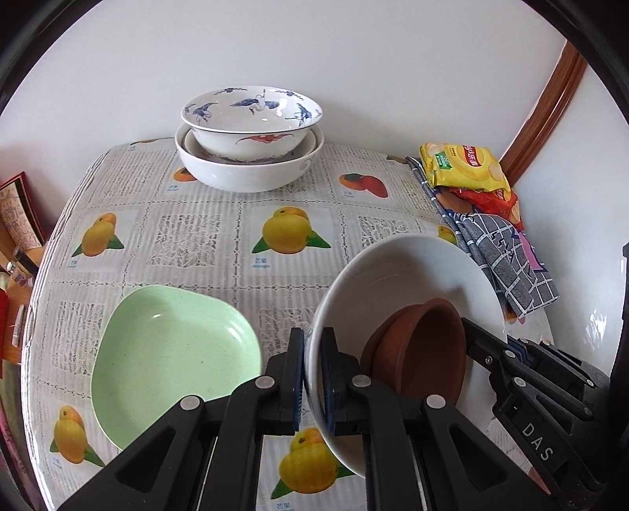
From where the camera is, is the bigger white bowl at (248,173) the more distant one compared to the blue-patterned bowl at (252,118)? no
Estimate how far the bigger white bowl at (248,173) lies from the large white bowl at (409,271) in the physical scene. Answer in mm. about 188 millimeters
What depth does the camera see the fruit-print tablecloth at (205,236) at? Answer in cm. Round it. about 25 centimeters
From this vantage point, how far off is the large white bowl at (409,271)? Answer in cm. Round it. about 13 centimeters
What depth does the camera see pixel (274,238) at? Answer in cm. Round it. about 26 centimeters
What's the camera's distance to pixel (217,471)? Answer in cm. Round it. about 4 centimeters
